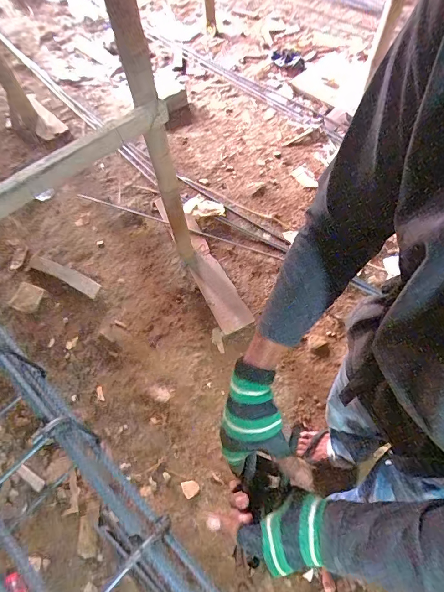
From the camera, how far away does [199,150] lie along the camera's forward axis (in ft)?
5.743

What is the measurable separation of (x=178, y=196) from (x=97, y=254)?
44.5 centimetres

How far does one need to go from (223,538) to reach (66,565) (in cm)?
51.3

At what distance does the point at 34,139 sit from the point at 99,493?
1882 millimetres

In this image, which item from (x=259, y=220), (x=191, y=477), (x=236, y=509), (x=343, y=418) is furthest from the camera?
(x=259, y=220)

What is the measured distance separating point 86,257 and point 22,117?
923mm

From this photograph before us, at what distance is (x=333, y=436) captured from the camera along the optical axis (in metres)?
1.082

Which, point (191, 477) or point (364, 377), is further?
point (191, 477)

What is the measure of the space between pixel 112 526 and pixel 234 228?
1.201 m

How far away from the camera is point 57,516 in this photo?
117.3 cm

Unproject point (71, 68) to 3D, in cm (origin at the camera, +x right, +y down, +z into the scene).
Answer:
(-95.0, -143.3, 221.4)

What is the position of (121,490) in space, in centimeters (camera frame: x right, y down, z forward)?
(-33.9, 65.7, 118.9)

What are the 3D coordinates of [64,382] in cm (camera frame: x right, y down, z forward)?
(-60.6, 33.2, 135.2)

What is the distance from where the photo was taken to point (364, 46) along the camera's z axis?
2.135 metres

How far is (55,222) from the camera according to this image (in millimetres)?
1646

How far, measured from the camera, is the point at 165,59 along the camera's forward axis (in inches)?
88.72

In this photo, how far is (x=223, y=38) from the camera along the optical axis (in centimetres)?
234.5

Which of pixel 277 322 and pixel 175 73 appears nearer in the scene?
pixel 277 322

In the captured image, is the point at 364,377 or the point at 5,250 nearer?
the point at 364,377

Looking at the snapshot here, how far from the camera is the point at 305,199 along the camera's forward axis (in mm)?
1603

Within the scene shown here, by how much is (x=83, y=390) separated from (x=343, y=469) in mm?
956

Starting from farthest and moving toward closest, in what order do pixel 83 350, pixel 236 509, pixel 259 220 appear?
pixel 259 220 → pixel 83 350 → pixel 236 509

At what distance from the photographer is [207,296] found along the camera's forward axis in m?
1.422
